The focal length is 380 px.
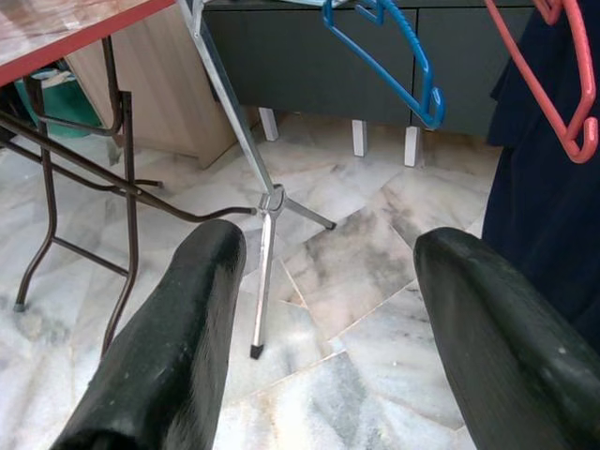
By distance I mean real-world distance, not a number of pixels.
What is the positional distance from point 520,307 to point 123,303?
1.010 m

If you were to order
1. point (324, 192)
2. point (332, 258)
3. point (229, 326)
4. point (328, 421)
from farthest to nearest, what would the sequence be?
point (324, 192)
point (332, 258)
point (328, 421)
point (229, 326)

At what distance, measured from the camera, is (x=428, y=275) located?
3.90 inches

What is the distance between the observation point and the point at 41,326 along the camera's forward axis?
3.446 feet

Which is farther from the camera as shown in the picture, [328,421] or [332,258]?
[332,258]

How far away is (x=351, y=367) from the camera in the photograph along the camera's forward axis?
848 mm

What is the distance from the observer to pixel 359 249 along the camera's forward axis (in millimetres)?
1096

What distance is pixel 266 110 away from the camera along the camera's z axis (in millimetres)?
1495

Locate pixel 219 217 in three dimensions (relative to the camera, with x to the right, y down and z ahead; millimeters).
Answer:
(-258, -23, 1155)

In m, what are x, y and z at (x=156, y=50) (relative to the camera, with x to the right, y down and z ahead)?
(-0.476, -0.557, 1.208)

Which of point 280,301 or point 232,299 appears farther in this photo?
point 280,301

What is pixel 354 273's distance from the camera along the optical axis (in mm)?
1038

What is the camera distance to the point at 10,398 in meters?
0.903

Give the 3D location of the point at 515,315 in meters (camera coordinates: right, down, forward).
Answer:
(0.036, 0.016, 0.065)

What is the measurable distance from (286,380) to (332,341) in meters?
0.137

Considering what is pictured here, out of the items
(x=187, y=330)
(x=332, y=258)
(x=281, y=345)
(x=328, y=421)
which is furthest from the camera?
(x=332, y=258)

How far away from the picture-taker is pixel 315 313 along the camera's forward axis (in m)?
0.961

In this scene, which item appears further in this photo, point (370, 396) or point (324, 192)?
point (324, 192)

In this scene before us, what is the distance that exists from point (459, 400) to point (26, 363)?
1.203 metres

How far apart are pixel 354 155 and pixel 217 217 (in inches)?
23.59

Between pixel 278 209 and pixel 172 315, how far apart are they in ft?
2.597

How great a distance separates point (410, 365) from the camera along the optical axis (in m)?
0.835

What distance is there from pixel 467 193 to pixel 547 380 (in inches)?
49.48
